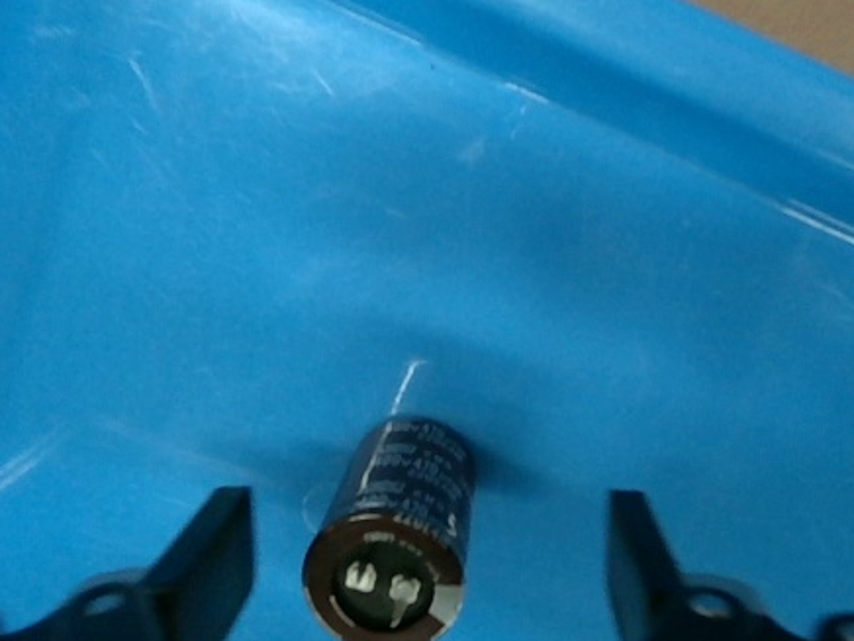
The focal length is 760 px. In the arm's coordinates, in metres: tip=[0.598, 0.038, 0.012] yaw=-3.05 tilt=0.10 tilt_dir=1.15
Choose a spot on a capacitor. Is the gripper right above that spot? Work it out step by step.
Capacitor: at (394, 547)
Going straight down, the gripper lands at: (428, 546)
Error right in the picture ≈ -0.003 m
Error up in the picture ≈ 0.014 m
Picture right, in the arm's axes = (cos(yaw), sin(yaw)) = (cos(-3.05), sin(-3.05)) = (-0.996, -0.091)
Picture up, in the arm's axes = (-sin(yaw), cos(yaw)) = (0.091, -0.996)
Move = error right * picture right + error up * picture up = -0.003 * (-0.996, -0.091) + 0.014 * (0.091, -0.996) = (0.004, -0.014) m
Target = tip + move = (0.598, 0.038) + (0.004, -0.014) = (0.602, 0.024) m
Length of the move = sqrt(0.004^2 + (-0.014)^2) = 0.015 m
Lined up (within 0.02 m)? 0.015 < 0.02, so yes
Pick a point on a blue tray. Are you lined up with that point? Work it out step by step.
Blue tray: at (708, 269)
Going straight down, the gripper lands at: (428, 546)
Error right in the picture ≈ 0.062 m
Error up in the picture ≈ 0.058 m
Picture right, in the arm's axes = (cos(yaw), sin(yaw)) = (cos(-3.05), sin(-3.05)) = (-0.996, -0.091)
Picture up, in the arm's axes = (-sin(yaw), cos(yaw)) = (0.091, -0.996)
Move = error right * picture right + error up * picture up = 0.062 * (-0.996, -0.091) + 0.058 * (0.091, -0.996) = (-0.056, -0.063) m
Target = tip + move = (0.598, 0.038) + (-0.056, -0.063) = (0.542, -0.025) m
Length of the move = sqrt((-0.056)^2 + (-0.063)^2) = 0.084 m
Lined up (within 0.02 m)? 0.084 >= 0.02, so no
